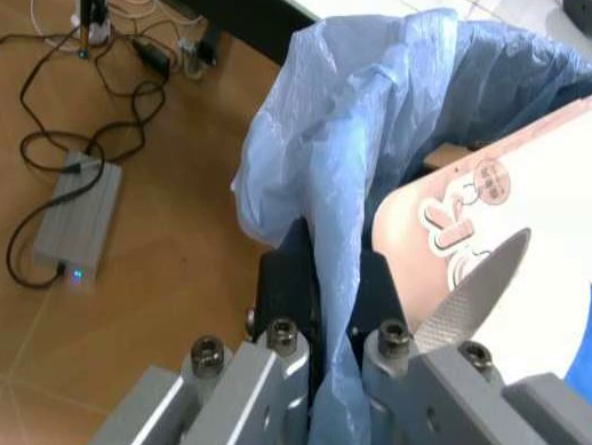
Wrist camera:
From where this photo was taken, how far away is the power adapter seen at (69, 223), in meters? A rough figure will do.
0.85 m.
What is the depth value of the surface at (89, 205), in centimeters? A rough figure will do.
90 cm.
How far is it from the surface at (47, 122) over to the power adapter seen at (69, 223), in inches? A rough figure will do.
11 in.
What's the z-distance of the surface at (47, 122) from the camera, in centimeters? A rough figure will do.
100 cm.
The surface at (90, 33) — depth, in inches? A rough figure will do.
45 in.
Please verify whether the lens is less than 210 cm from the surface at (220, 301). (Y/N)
Y.
